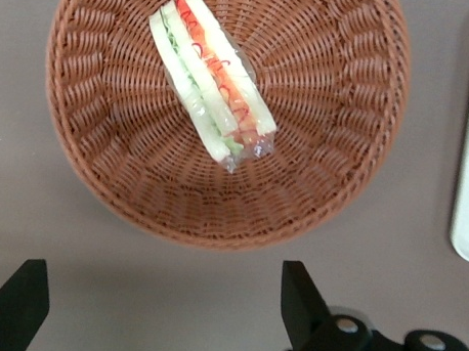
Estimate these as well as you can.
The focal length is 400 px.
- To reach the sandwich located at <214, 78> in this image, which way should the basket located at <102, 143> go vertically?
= up
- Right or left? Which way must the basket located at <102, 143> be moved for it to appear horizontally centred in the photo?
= right
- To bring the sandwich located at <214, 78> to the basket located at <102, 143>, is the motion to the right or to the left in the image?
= left
